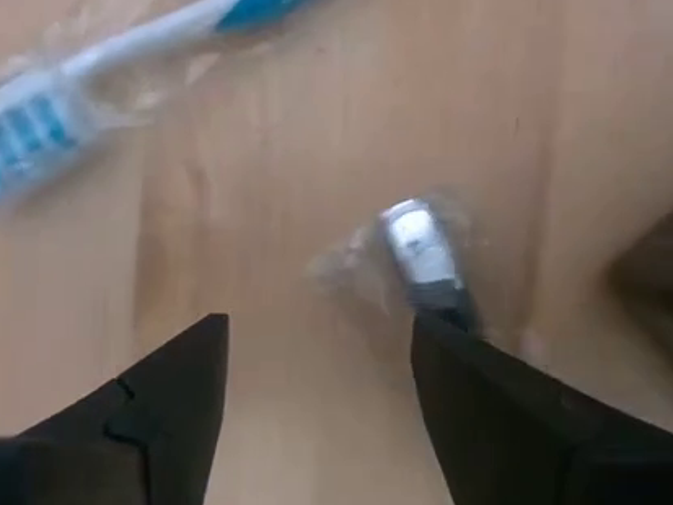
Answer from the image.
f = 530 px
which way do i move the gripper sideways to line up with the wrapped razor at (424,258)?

right

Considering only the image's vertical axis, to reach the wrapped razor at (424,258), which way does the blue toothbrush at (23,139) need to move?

down

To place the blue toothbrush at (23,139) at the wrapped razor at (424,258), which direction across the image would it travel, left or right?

right

